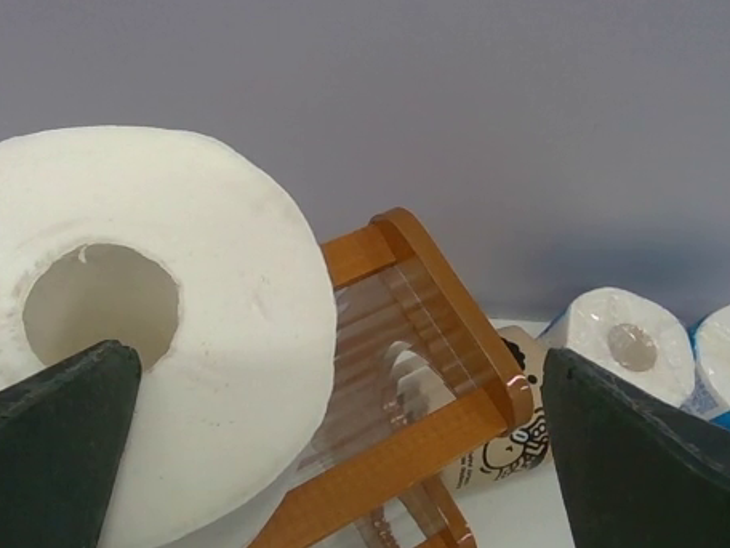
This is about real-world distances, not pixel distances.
The spot at x=421, y=492 and the spot at x=460, y=140 sit about 214 mm from each other.
From where the picture was taken, the spot at x=421, y=492 is about 382 mm away.
The spot at x=615, y=411 and the spot at x=383, y=68 sit about 309 mm from each other.
Relative to the spot at x=34, y=545, the spot at x=383, y=68 is further back by 278 mm.
As far as I can tell, the spot at x=296, y=388 is 162 mm from the camera.
The camera sees the spot at x=460, y=140 at a depth of 437 mm.
